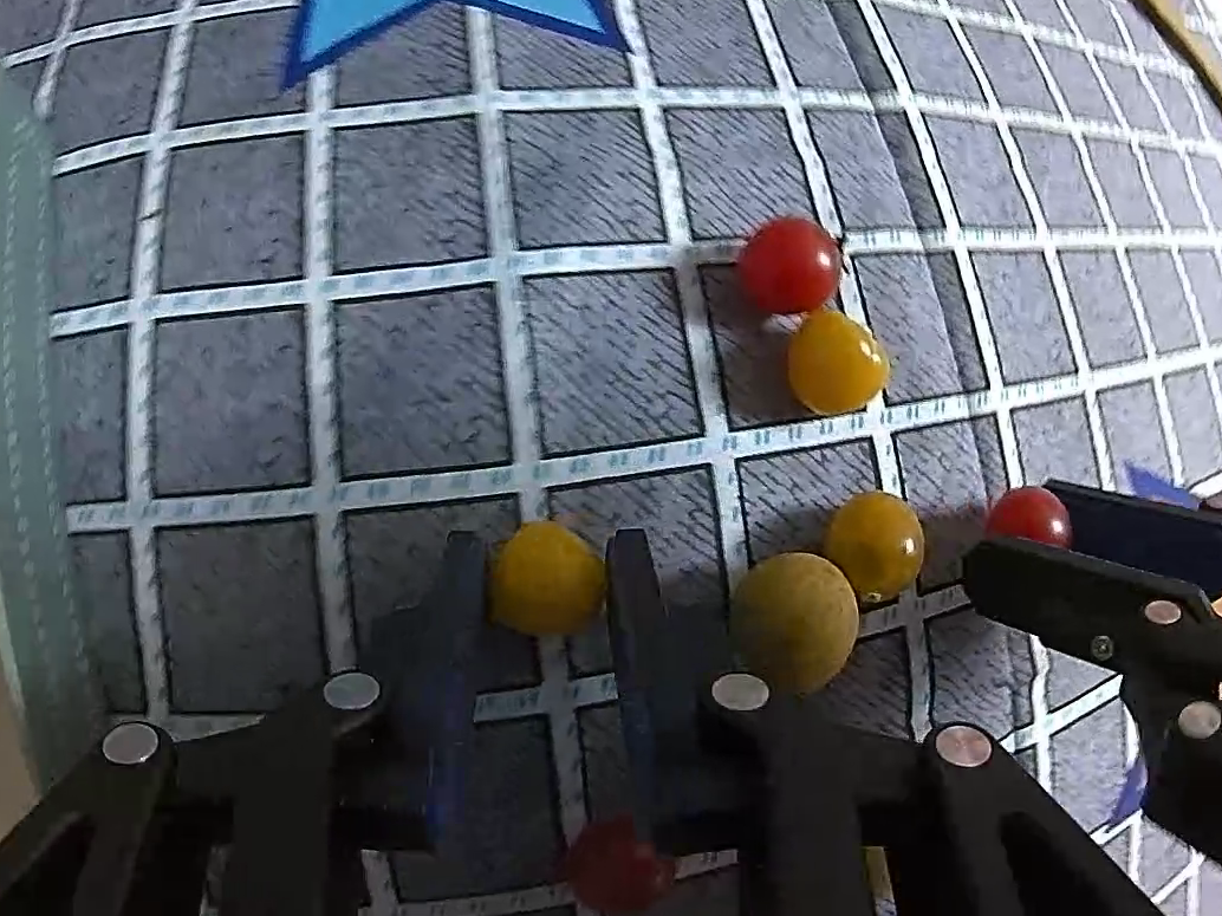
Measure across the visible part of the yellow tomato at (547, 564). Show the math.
Real span ≈ 2.0 cm
Opposite edges: (547, 520), (547, 637)
Span in pixels = 637 - 520 = 117 px
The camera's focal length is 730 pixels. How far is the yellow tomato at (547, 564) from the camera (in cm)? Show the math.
Distance from the camera = focal length × real span / span in pixels = 730 × 2.0 / 117 = 12.5 cm
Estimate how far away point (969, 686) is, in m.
0.137
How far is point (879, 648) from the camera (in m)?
0.138
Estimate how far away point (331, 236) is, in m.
0.150
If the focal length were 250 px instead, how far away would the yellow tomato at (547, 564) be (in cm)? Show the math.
Distance from the camera = focal length × real span / span in pixels = 250 × 2.0 / 117 = 4.3 cm
